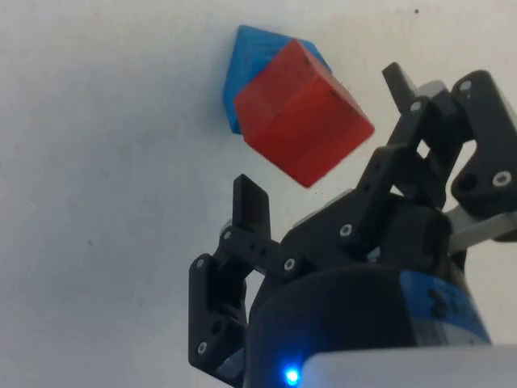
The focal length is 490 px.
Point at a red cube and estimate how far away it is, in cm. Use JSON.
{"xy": [299, 116], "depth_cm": 23.4}
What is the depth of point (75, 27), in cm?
28.7
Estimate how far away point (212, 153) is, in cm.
35.6
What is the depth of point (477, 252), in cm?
47.9
